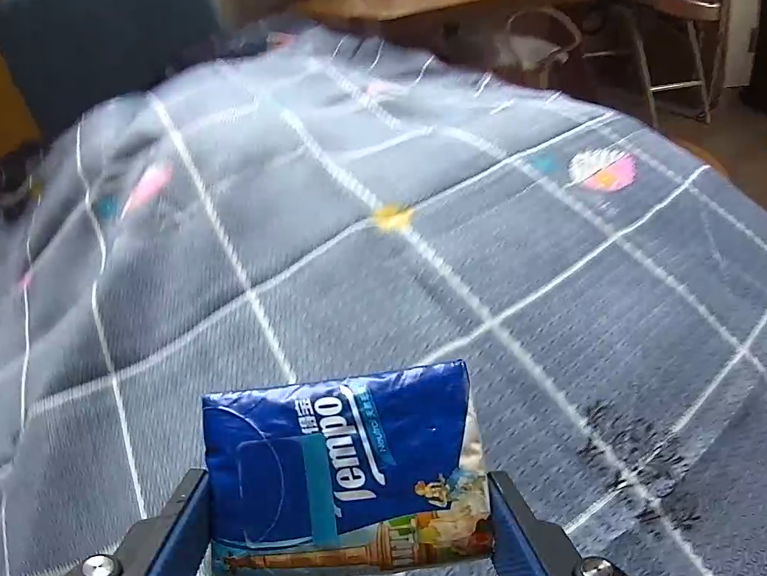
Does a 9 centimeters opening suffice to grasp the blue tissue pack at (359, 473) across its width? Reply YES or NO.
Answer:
YES
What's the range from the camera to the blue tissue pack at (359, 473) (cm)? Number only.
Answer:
9.9
